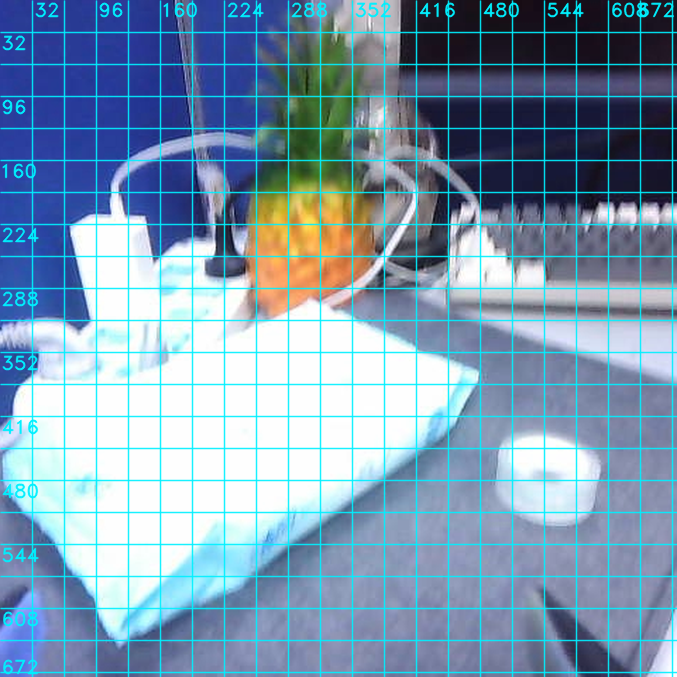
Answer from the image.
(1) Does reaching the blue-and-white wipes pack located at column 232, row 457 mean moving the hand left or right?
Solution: left
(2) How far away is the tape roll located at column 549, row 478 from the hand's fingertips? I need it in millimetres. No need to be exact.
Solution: 237 mm
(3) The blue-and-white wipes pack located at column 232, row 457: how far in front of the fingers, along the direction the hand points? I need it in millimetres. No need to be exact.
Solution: 146 mm
